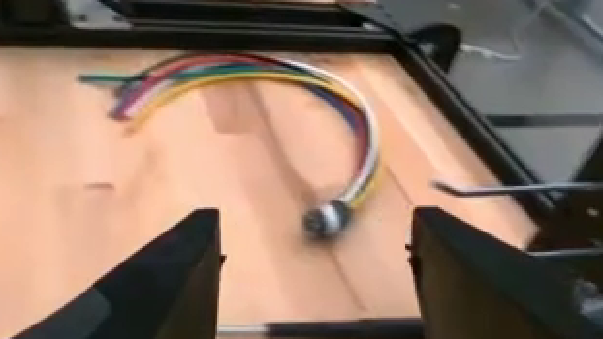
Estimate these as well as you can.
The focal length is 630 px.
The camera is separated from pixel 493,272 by 0.083m.
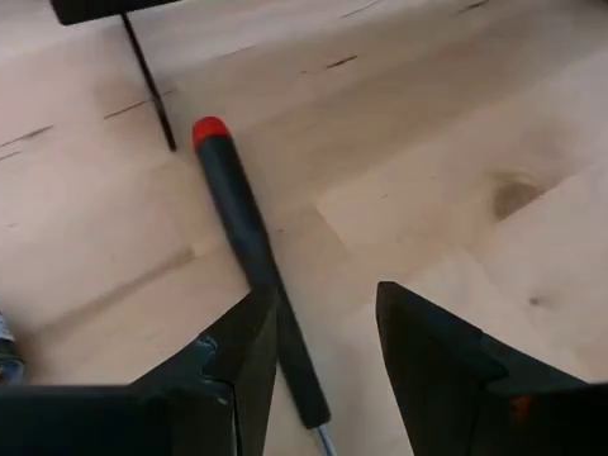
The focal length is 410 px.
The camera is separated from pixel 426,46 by 0.201m.
